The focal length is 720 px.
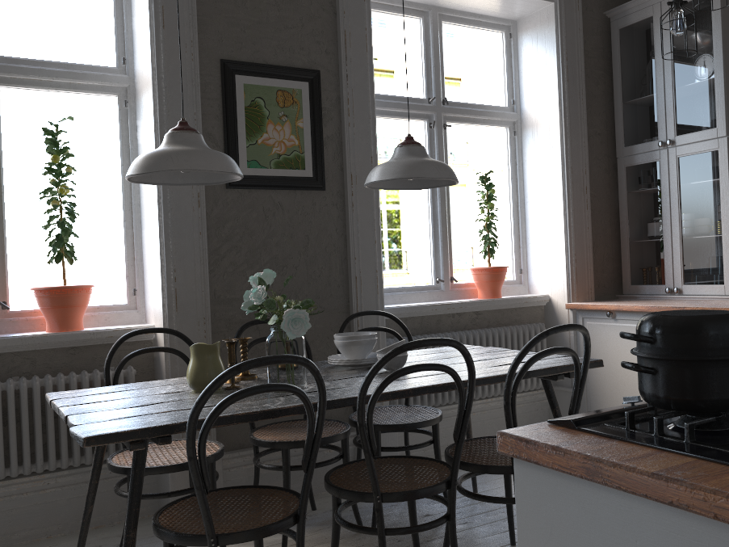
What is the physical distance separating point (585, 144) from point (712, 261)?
1.08 meters

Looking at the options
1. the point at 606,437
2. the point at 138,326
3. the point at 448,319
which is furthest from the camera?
the point at 448,319

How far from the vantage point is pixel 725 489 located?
0.80 meters

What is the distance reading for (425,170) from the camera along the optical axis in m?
2.68

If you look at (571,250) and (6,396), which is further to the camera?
(571,250)

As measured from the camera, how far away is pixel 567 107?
14.7 ft

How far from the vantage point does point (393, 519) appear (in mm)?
3195

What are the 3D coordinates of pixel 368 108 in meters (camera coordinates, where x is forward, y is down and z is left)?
(3.79, -0.87, -0.02)

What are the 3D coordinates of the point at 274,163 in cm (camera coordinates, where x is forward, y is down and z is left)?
(356, -54, 44)

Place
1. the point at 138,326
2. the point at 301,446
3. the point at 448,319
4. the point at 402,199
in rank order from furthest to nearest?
1. the point at 402,199
2. the point at 448,319
3. the point at 138,326
4. the point at 301,446

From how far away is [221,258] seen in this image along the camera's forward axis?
343 centimetres

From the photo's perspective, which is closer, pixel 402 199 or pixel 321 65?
pixel 321 65

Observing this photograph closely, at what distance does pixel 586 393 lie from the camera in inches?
173

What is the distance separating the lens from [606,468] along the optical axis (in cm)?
94

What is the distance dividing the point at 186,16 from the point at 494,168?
6428 millimetres

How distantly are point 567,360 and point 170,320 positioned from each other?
176 cm

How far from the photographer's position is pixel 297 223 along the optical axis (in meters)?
3.62

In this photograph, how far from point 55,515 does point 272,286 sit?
1403 millimetres

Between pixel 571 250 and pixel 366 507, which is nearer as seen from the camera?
pixel 366 507

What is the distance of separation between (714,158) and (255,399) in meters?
3.12

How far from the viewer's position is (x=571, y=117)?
14.8 ft

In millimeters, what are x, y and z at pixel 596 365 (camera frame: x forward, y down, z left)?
(2765, 361, -908)

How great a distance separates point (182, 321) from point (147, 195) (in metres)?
0.64
